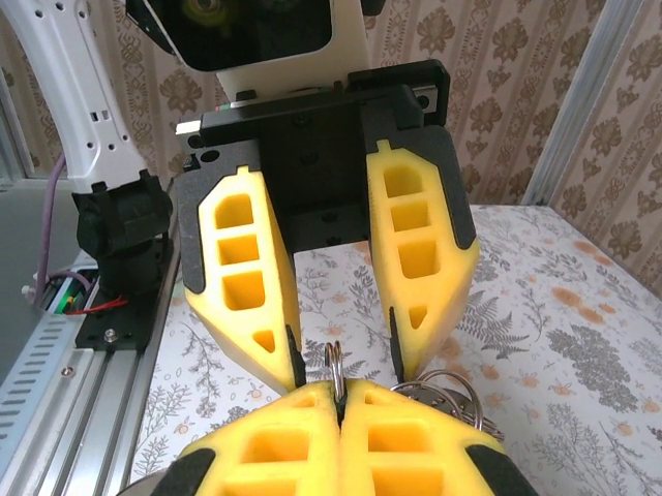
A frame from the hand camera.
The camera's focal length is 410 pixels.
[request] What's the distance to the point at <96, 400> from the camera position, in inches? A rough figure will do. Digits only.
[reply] 15
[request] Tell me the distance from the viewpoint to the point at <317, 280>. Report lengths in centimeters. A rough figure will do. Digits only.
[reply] 55
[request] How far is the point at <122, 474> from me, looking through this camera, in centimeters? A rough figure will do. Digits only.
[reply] 32
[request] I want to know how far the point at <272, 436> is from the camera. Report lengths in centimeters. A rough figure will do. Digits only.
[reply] 7
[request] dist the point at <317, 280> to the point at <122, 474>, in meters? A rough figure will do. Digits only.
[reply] 0.31
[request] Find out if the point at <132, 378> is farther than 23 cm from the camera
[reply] yes
